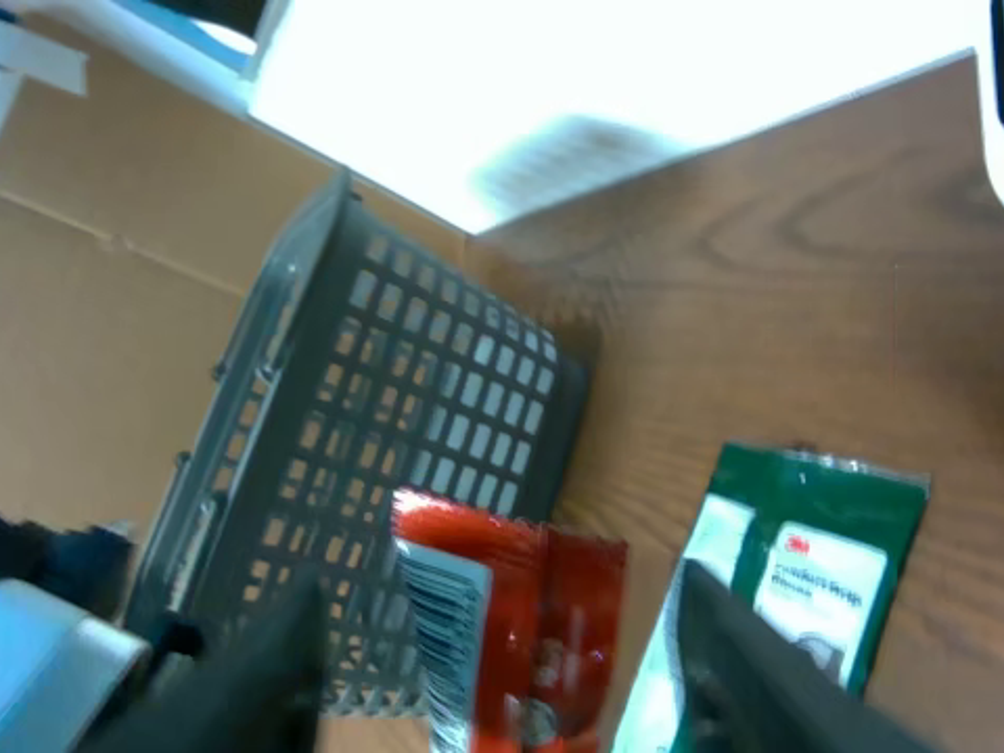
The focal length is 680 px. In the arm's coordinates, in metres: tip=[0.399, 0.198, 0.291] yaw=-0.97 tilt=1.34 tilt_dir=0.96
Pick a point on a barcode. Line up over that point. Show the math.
Barcode: at (446, 578)
Going straight down, the gripper lands at: (602, 652)
Offset right in the image ≈ -0.010 m
Offset up in the image ≈ 0.010 m
Image right, in the arm's axes = (cos(yaw), sin(yaw)) = (cos(-0.97), sin(-0.97)) = (0.565, -0.825)
Image up, in the arm's axes = (-sin(yaw), cos(yaw)) = (0.825, 0.565)
Move = offset right × image right + offset up × image up = -0.010 × (0.565, -0.825) + 0.010 × (0.825, 0.565) = (0.003, 0.014) m
Goal = tip + move = (0.399, 0.198) + (0.003, 0.014) = (0.402, 0.212) m
Distance to move = √(0.003² + 0.014²) = 0.014 m
Lined up to begin with (within 0.02 m)? 0.014 < 0.02, so yes
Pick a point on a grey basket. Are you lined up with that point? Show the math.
Grey basket: at (396, 385)
Going straight down, the gripper lands at: (602, 652)
Offset right in the image ≈ -0.285 m
Offset up in the image ≈ 0.289 m
Image right, in the arm's axes = (cos(yaw), sin(yaw)) = (cos(-0.97), sin(-0.97)) = (0.565, -0.825)
Image up, in the arm's axes = (-sin(yaw), cos(yaw)) = (0.825, 0.565)
Move = offset right × image right + offset up × image up = -0.285 × (0.565, -0.825) + 0.289 × (0.825, 0.565) = (0.077, 0.398) m
Goal = tip + move = (0.399, 0.198) + (0.077, 0.398) = (0.476, 0.596) m
Distance to move = √(0.077² + 0.398²) = 0.405 m
Lined up (within 0.02 m)? 0.405 ≥ 0.02, so no
